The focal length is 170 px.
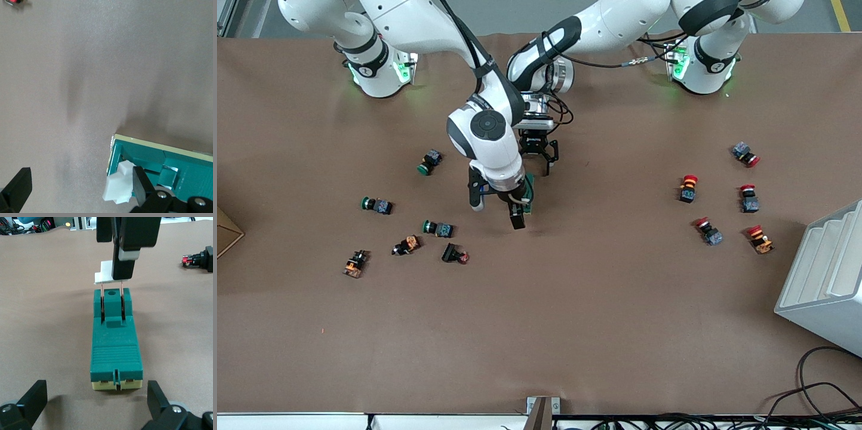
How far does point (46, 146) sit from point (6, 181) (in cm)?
8.8

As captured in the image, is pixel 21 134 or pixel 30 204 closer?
pixel 21 134

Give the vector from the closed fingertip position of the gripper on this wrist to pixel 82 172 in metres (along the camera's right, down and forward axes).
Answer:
(-0.007, 0.024, 0.053)

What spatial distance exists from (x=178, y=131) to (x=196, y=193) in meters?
0.06

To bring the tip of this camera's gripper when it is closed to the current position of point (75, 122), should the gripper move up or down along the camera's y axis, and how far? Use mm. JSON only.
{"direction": "up", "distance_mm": 41}

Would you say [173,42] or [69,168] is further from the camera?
[69,168]

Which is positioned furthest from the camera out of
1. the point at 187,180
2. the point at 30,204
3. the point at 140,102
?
the point at 30,204

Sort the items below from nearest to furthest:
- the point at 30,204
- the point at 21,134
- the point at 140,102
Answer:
1. the point at 140,102
2. the point at 21,134
3. the point at 30,204

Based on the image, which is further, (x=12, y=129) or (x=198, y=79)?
(x=12, y=129)

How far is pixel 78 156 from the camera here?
0.21m

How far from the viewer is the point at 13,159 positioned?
0.22 m

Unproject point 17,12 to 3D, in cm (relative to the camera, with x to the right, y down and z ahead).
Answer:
(-9.9, -10.6, 18.4)

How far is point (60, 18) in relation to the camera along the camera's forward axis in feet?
0.60

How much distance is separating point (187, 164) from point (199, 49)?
0.11m

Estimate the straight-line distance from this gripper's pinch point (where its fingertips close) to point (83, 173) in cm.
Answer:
5.8

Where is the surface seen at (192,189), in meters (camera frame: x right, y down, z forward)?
(0.081, 0.079, 0.168)

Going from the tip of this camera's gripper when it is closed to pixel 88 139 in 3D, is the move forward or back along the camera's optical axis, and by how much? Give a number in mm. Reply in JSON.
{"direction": "forward", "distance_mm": 43}

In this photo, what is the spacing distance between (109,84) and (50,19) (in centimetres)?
9.7

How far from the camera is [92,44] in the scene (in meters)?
0.18

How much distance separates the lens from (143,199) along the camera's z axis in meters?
0.12

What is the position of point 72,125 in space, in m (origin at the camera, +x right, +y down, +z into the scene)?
(-0.041, 0.022, 0.204)

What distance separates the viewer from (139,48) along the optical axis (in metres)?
0.18

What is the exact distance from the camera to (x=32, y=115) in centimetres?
20.7

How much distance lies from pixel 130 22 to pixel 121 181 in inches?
6.08

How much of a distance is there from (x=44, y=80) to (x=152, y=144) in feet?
0.47

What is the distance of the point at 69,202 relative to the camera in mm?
226

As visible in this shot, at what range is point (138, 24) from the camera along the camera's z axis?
17.7 centimetres
